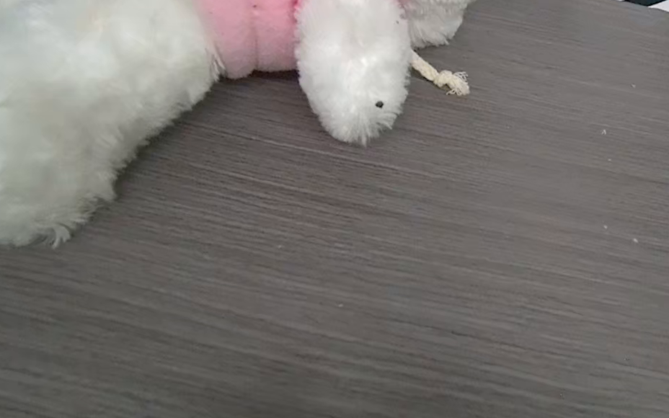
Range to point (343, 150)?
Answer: 24.5 cm
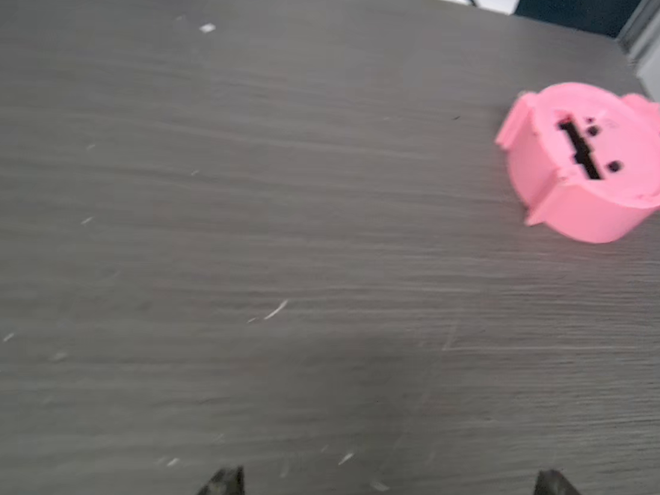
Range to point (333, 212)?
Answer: 23.9 cm
